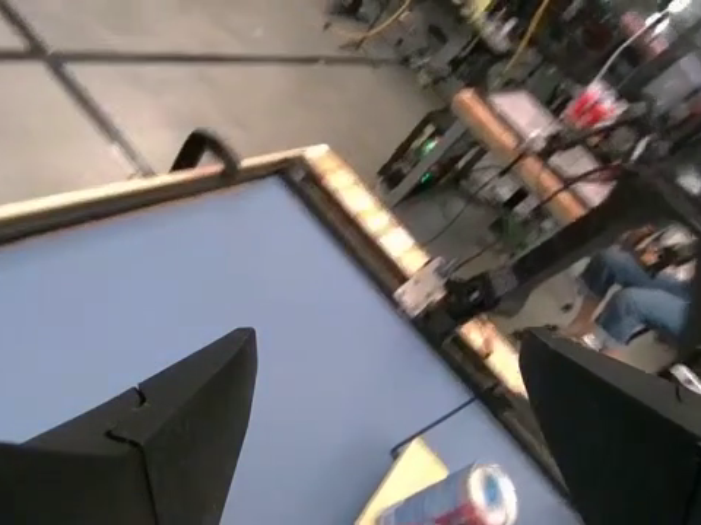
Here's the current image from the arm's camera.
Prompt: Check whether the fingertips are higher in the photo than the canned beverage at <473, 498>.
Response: Yes.

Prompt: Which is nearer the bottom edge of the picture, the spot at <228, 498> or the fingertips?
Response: The spot at <228, 498> is nearer the bottom of the picture than the fingertips.

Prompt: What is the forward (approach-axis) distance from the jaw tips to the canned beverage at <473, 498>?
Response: I'd say 7.4in.

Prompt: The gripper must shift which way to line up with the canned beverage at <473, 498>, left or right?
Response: Should be right.

